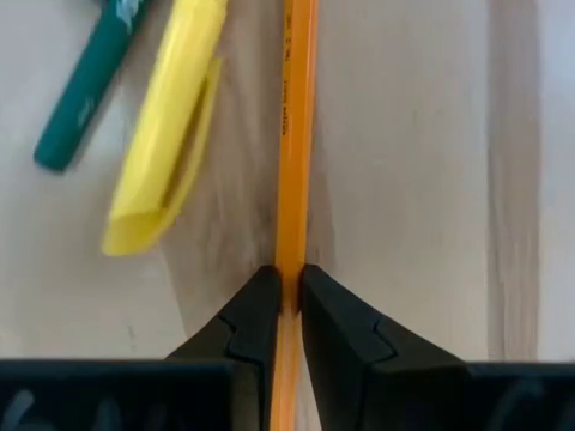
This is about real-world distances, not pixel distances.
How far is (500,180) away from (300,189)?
0.047 meters

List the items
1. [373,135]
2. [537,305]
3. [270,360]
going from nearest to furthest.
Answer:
[270,360] < [373,135] < [537,305]

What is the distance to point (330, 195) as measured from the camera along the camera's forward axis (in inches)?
3.54

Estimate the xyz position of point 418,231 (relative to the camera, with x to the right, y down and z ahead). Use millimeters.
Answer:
(31, 4, 96)

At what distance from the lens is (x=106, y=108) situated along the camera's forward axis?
0.076 m

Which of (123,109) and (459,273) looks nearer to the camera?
(123,109)

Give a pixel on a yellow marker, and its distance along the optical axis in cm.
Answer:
(164, 126), 7.5 cm

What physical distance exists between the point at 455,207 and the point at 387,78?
1.39 inches

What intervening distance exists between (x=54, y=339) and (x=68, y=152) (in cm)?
5.0

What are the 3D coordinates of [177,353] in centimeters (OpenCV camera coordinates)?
(-1.7, 2.2, 6.0)

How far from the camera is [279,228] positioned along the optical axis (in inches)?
3.54

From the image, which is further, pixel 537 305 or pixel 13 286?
pixel 537 305

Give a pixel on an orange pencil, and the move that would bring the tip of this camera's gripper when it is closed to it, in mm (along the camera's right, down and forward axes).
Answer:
(291,143), offset (0, -36, -26)

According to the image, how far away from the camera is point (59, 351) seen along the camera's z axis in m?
0.096

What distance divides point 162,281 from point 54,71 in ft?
0.168

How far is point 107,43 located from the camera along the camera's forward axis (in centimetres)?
7.0

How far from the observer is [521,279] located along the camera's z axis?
0.106m

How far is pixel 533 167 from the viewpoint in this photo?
9.4cm

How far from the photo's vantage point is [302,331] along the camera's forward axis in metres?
0.096
